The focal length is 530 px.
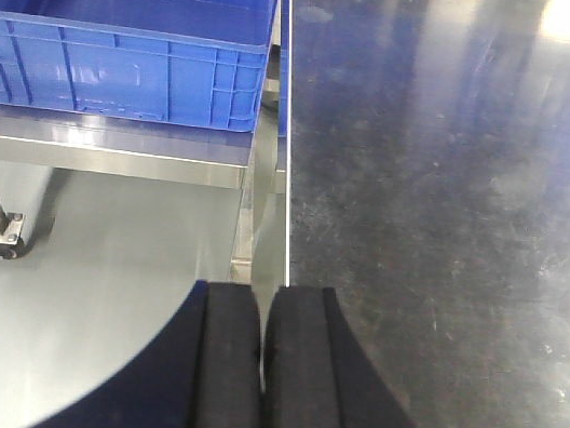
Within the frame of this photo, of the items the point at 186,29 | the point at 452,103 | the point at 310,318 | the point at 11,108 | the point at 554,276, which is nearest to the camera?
the point at 310,318

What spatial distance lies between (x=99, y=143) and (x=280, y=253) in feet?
1.88

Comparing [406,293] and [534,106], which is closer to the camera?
[406,293]

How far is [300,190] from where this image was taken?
27.6 centimetres

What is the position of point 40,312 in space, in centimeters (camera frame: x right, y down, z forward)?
(-48.4, 19.6, 104.7)

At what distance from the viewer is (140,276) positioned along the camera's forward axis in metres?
1.13

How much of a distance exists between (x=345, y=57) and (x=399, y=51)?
39 millimetres

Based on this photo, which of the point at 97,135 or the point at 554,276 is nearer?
the point at 554,276

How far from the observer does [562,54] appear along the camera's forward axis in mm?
382

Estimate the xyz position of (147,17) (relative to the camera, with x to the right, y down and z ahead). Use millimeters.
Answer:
(-249, -356, 960)

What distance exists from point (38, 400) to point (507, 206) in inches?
36.80

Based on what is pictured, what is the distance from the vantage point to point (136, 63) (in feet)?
2.35

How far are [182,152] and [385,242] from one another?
0.57 metres

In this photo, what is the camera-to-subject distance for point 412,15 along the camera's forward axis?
1.258 ft

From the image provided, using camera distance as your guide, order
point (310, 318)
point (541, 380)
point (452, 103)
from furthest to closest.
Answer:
point (452, 103)
point (541, 380)
point (310, 318)

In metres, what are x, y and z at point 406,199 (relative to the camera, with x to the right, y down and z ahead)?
(0.063, -0.008, 0.283)

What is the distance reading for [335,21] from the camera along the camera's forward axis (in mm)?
369

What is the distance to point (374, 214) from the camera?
27.3 cm

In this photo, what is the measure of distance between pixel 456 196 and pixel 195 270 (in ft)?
3.03

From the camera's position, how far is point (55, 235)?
3.766ft

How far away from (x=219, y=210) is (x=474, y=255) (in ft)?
3.34

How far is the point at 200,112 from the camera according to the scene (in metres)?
0.80

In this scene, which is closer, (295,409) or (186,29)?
(295,409)
